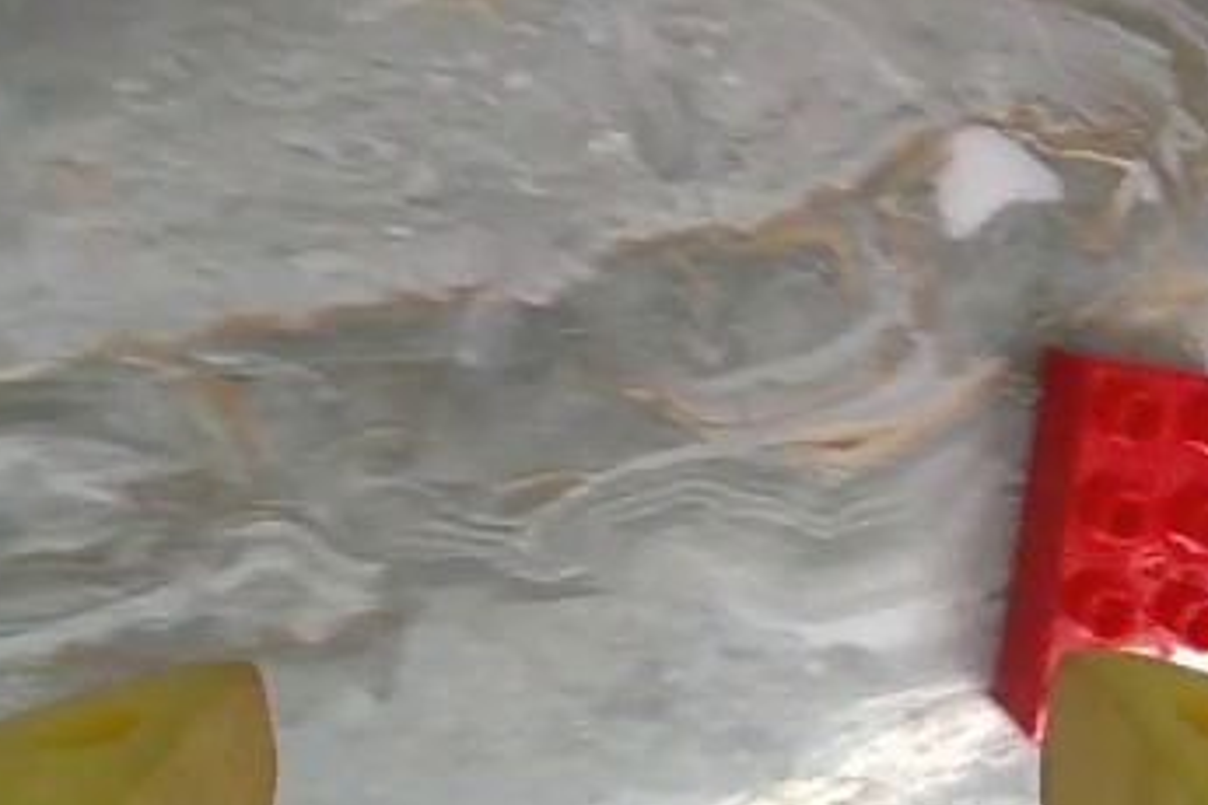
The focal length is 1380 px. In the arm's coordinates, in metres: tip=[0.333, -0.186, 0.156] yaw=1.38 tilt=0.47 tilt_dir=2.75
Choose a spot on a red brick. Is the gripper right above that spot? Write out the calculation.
Red brick: pixel (1132, 526)
Going straight down, the gripper lands at: (569, 442)
Gap right in the image ~ 0.090 m
Gap up in the image ~ -0.012 m
Image right, in the arm's axes = (cos(yaw), sin(yaw)) = (cos(1.38), sin(1.38)) = (0.190, 0.982)
Image up, in the arm's axes = (-sin(yaw), cos(yaw)) = (-0.982, 0.190)
Move = gap right * image right + gap up * image up = 0.090 * (0.190, 0.982) + (-0.012) * (-0.982, 0.190) = (0.029, 0.086) m
Target = tip + move = (0.333, -0.186) + (0.029, 0.086) = (0.362, -0.100) m
Length of the move = sqrt(0.029**2 + 0.086**2) = 0.091 m
Lined up (within 0.02 m)? 0.091 >= 0.02, so no
